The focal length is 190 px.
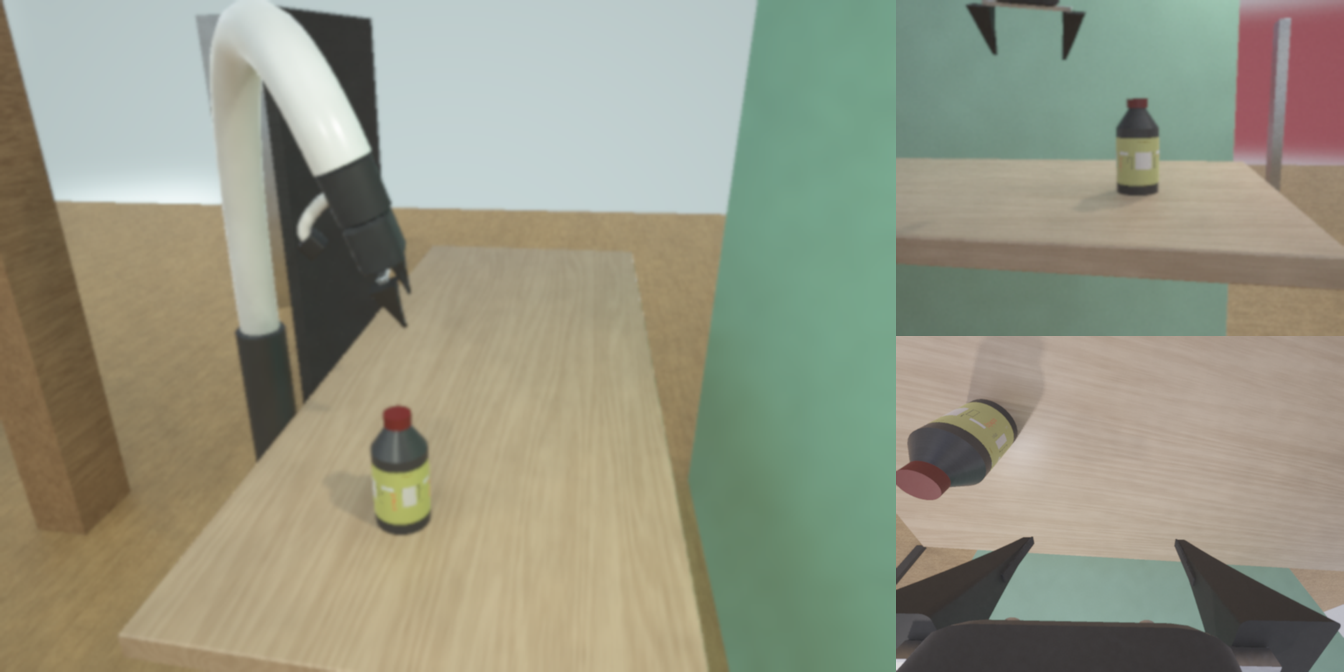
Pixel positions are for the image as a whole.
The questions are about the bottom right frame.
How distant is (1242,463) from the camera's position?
30.9 cm

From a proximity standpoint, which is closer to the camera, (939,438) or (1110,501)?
(939,438)

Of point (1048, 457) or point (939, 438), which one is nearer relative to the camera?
point (939, 438)

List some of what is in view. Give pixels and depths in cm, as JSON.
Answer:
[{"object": "bottle", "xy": [956, 449], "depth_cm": 16.2}]

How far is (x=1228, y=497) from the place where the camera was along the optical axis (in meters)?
0.359

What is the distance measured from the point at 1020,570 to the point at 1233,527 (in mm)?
639

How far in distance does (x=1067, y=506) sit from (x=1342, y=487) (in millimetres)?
529

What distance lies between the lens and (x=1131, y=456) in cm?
28.8

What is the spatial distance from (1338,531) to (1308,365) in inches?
18.14

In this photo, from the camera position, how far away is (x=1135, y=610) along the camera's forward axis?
59.8cm

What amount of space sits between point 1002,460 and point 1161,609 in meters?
0.620

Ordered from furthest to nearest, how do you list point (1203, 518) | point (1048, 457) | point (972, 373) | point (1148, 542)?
point (1148, 542) → point (1203, 518) → point (1048, 457) → point (972, 373)

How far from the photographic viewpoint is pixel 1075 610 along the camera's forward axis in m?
0.564

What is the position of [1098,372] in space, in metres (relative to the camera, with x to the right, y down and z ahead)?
(-0.024, -0.150, 0.214)

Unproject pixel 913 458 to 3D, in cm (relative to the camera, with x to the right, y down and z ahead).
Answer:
(-16.7, -3.7, 15.1)

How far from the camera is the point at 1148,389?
0.229 m

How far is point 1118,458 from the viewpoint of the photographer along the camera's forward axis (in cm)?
28.9

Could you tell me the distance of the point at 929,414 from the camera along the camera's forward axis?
0.232m
